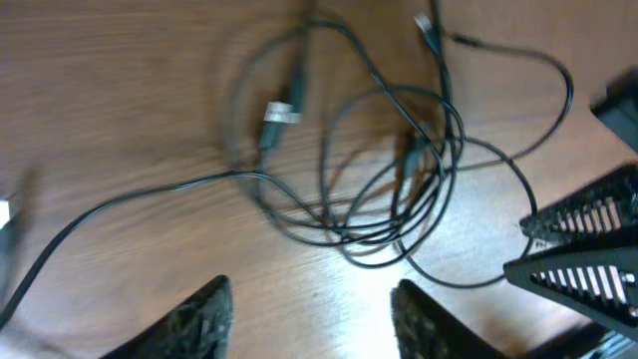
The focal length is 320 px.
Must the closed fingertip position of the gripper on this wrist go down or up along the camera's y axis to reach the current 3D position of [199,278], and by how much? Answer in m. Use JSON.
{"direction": "down", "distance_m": 0.037}

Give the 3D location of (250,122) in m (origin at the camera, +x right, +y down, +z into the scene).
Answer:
(-0.046, -0.039, 0.218)

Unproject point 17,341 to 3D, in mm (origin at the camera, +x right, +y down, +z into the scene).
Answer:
(-186, 99, 198)

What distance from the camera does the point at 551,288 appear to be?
20.1 centimetres

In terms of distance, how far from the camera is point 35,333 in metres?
0.20

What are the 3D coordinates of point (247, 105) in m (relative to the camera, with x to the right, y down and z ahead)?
(-0.048, -0.049, 0.214)

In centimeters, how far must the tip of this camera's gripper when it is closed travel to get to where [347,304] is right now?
21.4

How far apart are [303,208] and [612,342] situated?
0.48 m

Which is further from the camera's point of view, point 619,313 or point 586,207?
point 586,207

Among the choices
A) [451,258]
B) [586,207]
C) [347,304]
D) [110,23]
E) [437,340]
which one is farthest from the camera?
[451,258]

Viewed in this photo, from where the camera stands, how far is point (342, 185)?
0.26 metres

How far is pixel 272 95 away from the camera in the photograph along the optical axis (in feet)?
0.72

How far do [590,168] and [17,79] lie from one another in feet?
1.74

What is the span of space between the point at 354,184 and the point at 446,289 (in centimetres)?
17.2

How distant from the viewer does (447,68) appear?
26.6cm

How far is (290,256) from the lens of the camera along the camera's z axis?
0.842 ft

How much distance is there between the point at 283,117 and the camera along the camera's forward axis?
0.738 feet

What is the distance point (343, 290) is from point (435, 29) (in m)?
0.23

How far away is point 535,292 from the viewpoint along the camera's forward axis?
0.692ft

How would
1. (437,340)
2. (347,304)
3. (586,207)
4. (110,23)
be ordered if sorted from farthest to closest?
1. (347,304)
2. (586,207)
3. (110,23)
4. (437,340)

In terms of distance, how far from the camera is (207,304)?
73mm

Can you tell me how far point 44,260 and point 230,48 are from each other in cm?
17.1

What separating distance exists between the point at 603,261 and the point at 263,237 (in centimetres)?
20.7

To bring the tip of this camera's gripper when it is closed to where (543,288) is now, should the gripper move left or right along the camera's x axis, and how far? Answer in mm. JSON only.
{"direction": "right", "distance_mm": 144}

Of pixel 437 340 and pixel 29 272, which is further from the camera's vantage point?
pixel 29 272

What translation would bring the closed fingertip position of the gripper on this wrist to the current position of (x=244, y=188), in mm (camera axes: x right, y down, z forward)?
(-52, -27, 133)

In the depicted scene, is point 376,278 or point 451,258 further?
point 451,258
